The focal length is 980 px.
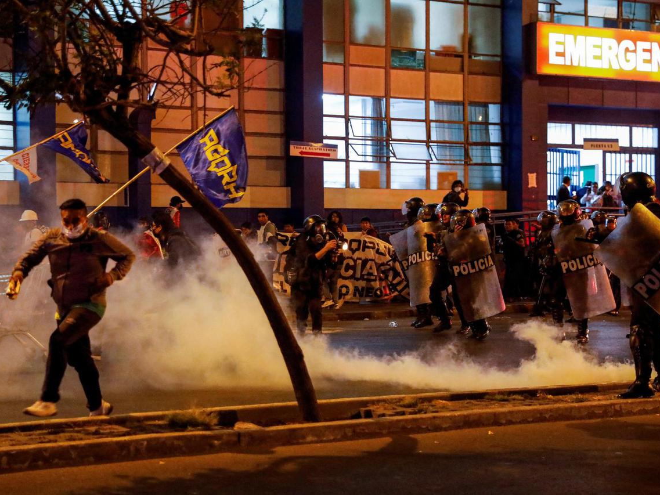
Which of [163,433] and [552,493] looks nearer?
[552,493]

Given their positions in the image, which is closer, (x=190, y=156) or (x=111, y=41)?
(x=111, y=41)

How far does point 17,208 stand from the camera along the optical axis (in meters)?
22.4

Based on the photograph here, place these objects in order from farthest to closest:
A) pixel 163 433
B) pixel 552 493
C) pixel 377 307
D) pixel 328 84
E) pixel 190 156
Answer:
pixel 328 84 > pixel 377 307 > pixel 190 156 > pixel 163 433 > pixel 552 493

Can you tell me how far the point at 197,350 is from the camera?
10957 millimetres

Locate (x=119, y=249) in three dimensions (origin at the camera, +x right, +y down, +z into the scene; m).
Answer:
(-1.56, 0.01, 7.31)

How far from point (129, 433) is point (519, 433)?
2.80 metres

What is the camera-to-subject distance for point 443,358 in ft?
37.5

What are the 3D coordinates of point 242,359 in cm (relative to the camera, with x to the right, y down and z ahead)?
(-94, 120, 1059)

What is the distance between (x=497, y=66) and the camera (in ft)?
95.6

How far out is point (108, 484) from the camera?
5.66m

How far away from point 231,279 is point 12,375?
3.24 metres

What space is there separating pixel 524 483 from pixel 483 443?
120 centimetres

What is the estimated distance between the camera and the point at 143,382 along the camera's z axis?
379 inches

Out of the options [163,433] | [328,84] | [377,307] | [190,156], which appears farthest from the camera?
[328,84]

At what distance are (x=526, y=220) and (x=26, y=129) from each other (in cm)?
1176

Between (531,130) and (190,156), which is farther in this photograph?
(531,130)

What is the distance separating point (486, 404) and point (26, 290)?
17.7ft

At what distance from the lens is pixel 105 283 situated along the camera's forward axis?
280 inches

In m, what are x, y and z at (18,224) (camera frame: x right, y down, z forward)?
(-5.00, -0.37, 15.87)

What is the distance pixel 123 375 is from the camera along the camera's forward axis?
397 inches

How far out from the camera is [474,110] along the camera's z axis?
2878cm

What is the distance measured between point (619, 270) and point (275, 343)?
14.2 ft
